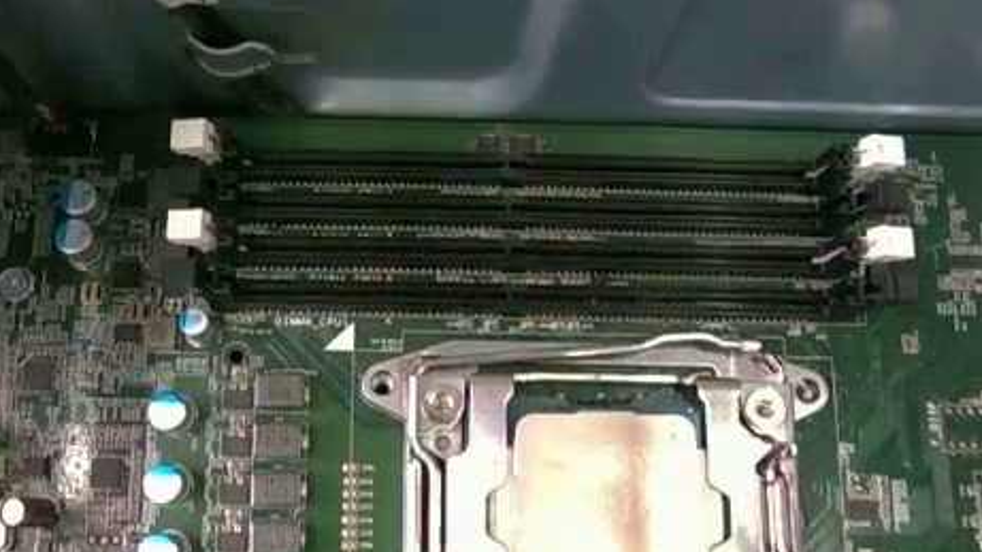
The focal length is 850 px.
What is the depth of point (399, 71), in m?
0.187
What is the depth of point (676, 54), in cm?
17.3
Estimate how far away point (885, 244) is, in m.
0.174
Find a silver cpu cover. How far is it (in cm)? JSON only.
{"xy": [603, 495], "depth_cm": 17.4}
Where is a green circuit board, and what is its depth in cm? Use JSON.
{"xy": [944, 459], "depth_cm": 18.5}
